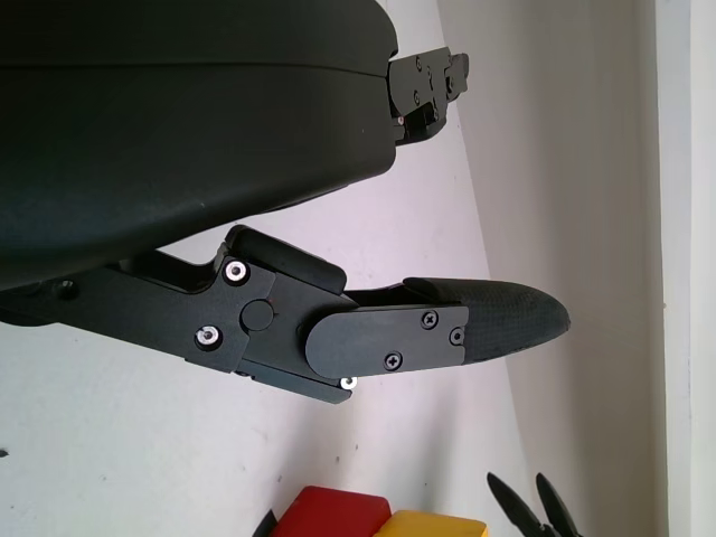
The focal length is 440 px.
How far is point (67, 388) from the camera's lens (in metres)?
0.128

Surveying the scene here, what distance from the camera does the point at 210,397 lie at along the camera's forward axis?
0.174 m

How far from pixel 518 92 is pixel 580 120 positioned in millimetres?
67

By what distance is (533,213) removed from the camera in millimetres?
494

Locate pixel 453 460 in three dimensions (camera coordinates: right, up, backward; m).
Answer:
(0.089, -0.180, -0.400)

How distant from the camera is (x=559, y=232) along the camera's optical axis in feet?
1.607

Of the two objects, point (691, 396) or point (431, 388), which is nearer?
point (431, 388)

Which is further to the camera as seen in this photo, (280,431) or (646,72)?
(646,72)

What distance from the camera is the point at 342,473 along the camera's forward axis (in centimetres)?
25.0

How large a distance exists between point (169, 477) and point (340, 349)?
0.111 m

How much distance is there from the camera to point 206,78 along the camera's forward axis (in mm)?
54

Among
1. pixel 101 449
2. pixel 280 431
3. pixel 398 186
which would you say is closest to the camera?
pixel 101 449

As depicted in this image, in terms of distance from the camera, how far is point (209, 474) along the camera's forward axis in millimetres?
171

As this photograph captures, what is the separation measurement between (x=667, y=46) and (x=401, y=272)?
1.011 feet

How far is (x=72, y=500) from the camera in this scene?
0.128 m

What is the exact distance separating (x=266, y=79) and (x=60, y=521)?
0.459ft

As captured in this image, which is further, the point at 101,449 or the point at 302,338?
the point at 101,449

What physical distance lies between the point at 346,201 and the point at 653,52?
32.7cm

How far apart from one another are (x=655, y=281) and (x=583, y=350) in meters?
0.123

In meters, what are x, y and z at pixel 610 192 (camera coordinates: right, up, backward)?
(0.261, 0.073, -0.449)

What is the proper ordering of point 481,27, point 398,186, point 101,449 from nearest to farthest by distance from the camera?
1. point 101,449
2. point 398,186
3. point 481,27

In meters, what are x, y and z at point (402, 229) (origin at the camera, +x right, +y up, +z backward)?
(0.034, 0.026, -0.334)

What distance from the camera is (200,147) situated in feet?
0.177
